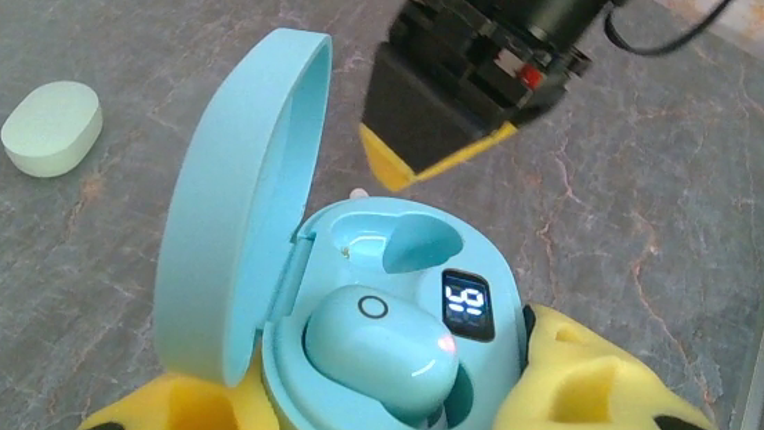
Q: With the gripper opened to 3 cm, will the mint-green case at 51,127 fit between the fingers?
1) No 2) Yes
A: 1
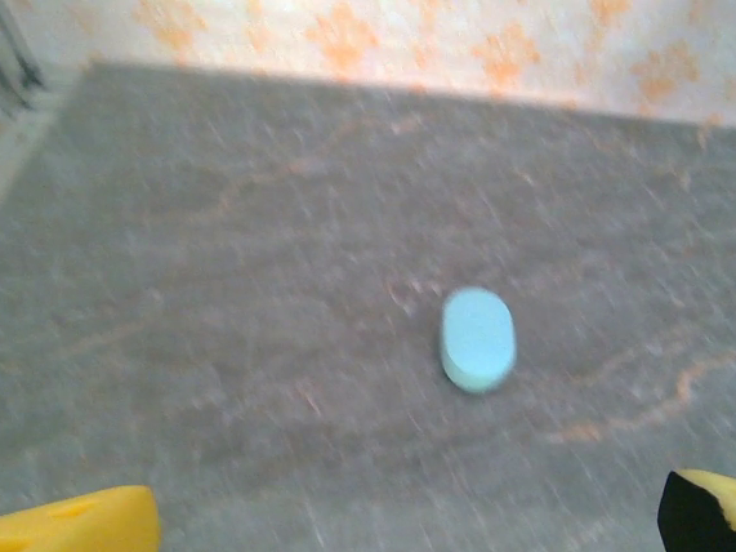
Q: With the gripper opened to 1.9 cm, will the blue case at 477,339 fit between the fingers?
1) No 2) Yes
A: 1
